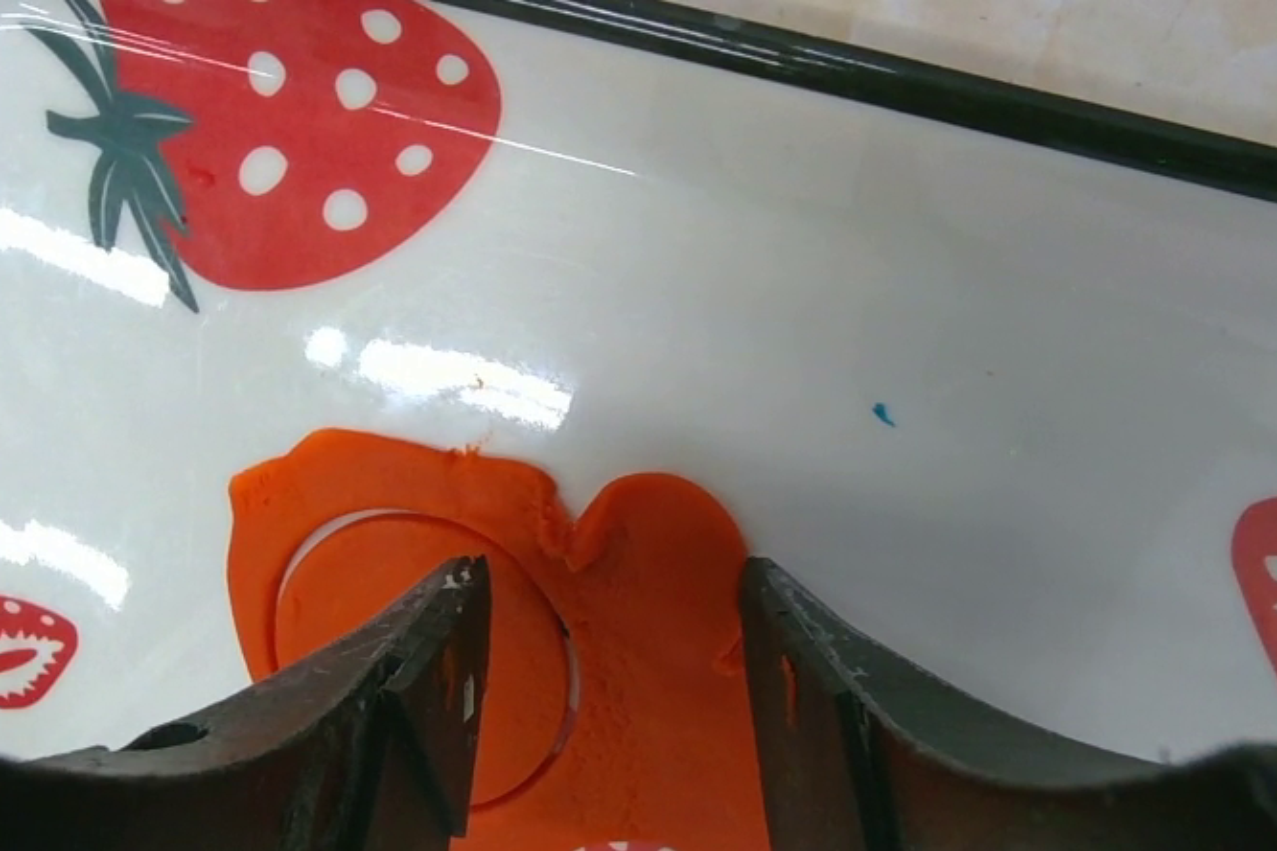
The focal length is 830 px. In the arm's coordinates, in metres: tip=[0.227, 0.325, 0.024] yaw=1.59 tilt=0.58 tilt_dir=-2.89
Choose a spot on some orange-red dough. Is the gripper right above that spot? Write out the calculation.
Orange-red dough: pixel (622, 575)
Going straight down, the gripper lands at: (612, 572)
Offset right in the picture ≈ 0.002 m
Offset up in the picture ≈ 0.000 m
Picture right, in the arm's axes = (cos(yaw), sin(yaw)) = (cos(1.59), sin(1.59)) = (-0.019, 1.000)
Picture up, in the arm's axes = (-sin(yaw), cos(yaw)) = (-1.000, -0.019)
Move = offset right × picture right + offset up × picture up = 0.002 × (-0.019, 1.000) + 0.000 × (-1.000, -0.019) = (0.000, 0.002) m
Goal = tip + move = (0.227, 0.325) + (0.000, 0.002) = (0.227, 0.327) m
Length of the move = √(0.000² + 0.002²) = 0.002 m
Lined up (within 0.02 m)? 0.002 < 0.02, so yes
